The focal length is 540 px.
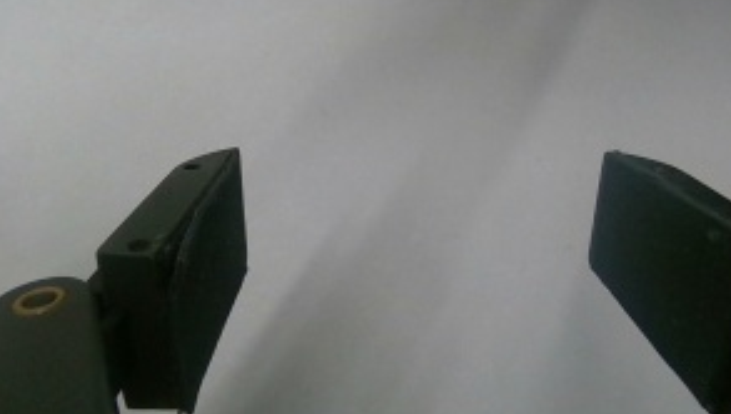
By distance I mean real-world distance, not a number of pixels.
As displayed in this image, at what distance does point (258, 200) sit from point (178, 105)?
4.1 centimetres

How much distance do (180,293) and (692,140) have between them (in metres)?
0.178

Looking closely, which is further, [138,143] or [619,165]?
[138,143]

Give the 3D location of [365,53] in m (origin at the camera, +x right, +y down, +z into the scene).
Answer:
(0.000, -0.052, 0.180)

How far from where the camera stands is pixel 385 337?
0.445 ft

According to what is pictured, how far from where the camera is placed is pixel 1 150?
14.6 cm

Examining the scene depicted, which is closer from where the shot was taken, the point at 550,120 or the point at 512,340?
the point at 512,340

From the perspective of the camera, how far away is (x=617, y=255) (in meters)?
0.096

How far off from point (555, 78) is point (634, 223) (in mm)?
110

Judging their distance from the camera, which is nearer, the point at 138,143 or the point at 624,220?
the point at 624,220

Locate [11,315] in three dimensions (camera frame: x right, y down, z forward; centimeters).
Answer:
(-4.1, 1.2, 6.2)

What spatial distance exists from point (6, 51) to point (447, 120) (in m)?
0.138

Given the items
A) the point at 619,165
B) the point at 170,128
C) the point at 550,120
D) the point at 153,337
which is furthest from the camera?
the point at 550,120

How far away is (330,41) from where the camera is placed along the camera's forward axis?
0.593 feet

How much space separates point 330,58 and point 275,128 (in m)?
0.034

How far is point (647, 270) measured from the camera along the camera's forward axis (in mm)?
88

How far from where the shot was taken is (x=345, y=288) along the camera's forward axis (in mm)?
140

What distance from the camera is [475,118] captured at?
0.568 feet

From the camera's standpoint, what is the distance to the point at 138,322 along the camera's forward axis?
6.7 centimetres

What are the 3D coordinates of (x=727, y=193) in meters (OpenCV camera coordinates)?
(0.116, -0.004, 0.173)

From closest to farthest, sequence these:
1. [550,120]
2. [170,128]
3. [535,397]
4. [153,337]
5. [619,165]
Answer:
1. [153,337]
2. [619,165]
3. [535,397]
4. [170,128]
5. [550,120]

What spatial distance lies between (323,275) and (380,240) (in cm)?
1.9

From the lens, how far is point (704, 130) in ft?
0.607
